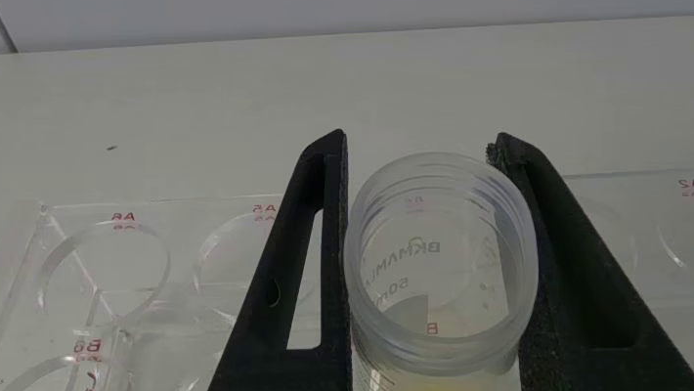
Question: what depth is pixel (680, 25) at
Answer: Measured from the camera, pixel (680, 25) is 33 centimetres away.

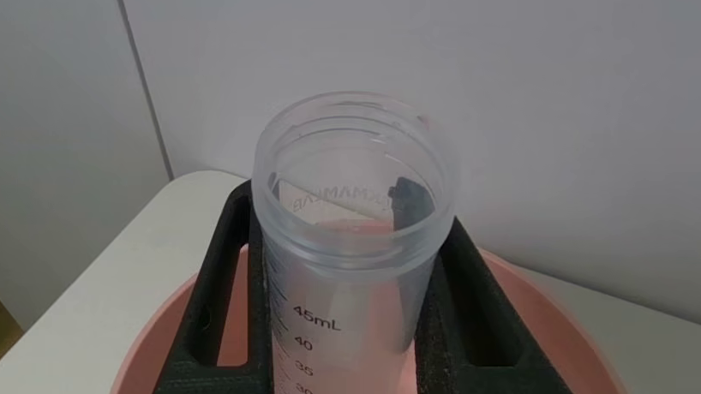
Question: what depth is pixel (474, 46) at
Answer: Measured from the camera, pixel (474, 46) is 23 centimetres away.

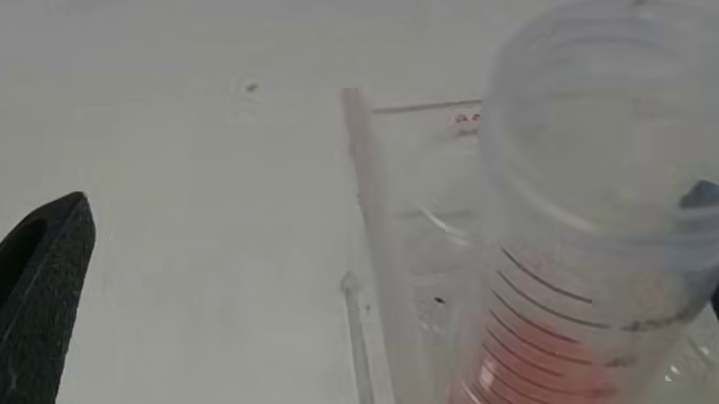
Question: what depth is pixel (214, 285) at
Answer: Measured from the camera, pixel (214, 285) is 21 centimetres away.

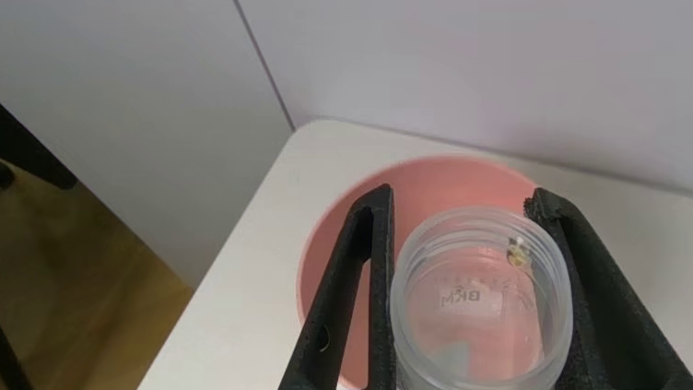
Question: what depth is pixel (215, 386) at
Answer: Measured from the camera, pixel (215, 386) is 39 centimetres away.

